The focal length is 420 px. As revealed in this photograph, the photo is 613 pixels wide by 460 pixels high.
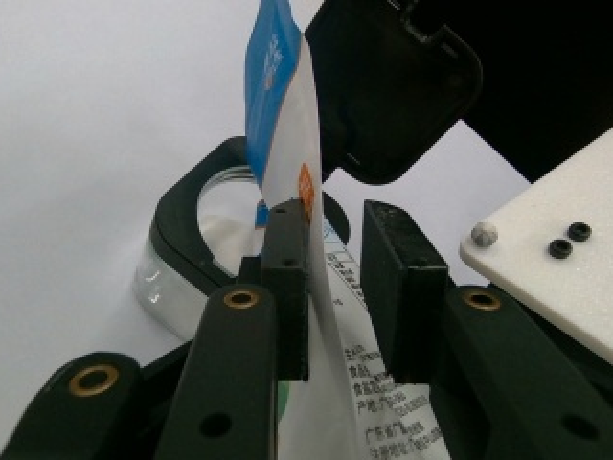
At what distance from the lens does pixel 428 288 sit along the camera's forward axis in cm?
7.9

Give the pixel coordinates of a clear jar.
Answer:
(198, 246)

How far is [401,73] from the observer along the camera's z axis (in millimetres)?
172

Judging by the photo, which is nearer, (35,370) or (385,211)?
(385,211)

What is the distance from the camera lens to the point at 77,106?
9.98 inches

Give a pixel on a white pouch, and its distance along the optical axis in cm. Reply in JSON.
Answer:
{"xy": [309, 202], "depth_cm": 10.8}

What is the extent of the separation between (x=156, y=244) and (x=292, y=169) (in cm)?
6.8

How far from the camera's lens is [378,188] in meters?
0.345

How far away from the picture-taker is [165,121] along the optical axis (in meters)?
0.279

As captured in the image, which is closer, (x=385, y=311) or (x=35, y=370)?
(x=385, y=311)

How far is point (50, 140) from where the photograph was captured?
235 millimetres

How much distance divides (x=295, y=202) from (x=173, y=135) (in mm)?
193

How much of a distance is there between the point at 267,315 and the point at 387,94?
0.448 ft

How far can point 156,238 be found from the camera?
15.7 centimetres

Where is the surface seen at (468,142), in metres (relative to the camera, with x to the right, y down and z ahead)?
(0.171, -0.092, 0.444)

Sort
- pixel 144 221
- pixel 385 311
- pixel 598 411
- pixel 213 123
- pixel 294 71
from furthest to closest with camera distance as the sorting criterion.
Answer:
pixel 213 123, pixel 144 221, pixel 294 71, pixel 385 311, pixel 598 411

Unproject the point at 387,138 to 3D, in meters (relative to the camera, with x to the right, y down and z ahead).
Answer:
(0.036, -0.041, 0.188)

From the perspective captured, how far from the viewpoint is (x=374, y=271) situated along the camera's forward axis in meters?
0.096

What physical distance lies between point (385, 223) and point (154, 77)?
257 millimetres
